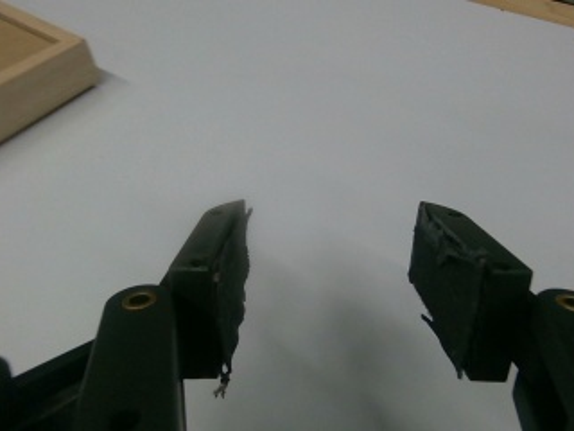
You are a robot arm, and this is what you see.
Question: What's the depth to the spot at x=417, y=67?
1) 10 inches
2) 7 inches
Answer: 1

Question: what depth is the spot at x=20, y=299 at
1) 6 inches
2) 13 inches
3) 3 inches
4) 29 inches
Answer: 1

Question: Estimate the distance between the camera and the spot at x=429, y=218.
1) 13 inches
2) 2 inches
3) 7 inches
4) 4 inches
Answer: 4

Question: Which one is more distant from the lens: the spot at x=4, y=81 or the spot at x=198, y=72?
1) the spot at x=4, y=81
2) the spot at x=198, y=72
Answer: 2

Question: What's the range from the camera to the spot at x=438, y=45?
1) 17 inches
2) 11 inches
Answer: 2

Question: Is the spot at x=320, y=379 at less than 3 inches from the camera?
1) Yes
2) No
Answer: 2

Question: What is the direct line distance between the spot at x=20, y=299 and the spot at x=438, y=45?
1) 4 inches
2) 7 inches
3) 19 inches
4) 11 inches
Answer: 4

